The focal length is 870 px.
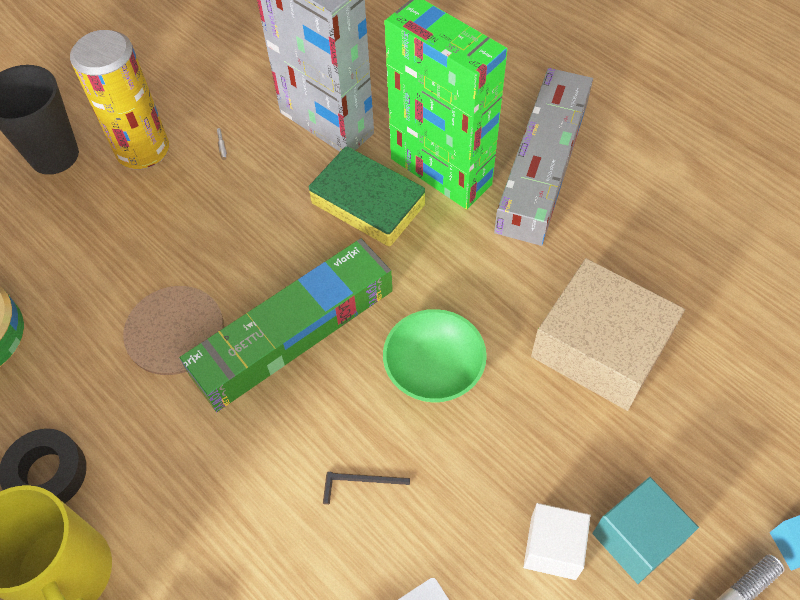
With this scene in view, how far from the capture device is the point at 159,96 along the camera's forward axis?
0.890 meters

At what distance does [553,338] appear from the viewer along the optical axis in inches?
26.90

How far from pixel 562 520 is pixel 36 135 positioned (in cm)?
56.6

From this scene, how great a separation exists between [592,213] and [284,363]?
316mm

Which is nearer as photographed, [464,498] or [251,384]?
[464,498]

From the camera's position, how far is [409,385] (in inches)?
27.96

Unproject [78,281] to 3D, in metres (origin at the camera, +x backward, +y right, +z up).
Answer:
(-0.778, -0.289, 0.017)

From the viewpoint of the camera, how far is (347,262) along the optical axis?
738 mm

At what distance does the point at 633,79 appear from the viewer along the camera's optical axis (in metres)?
0.887

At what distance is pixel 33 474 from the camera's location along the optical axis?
0.688m

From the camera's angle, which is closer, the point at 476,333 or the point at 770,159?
the point at 476,333

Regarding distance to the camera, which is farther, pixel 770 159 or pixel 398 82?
pixel 770 159

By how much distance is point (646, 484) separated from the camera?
62.4 cm

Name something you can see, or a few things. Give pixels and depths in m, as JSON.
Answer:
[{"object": "bolt", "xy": [754, 580], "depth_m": 0.610}, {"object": "cup", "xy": [41, 128], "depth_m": 0.781}]

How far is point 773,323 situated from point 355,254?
363 millimetres

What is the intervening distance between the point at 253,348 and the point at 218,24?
0.424 meters

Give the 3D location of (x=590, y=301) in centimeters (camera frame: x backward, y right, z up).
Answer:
(-69.9, 15.4, -0.1)

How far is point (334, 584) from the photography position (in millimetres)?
639
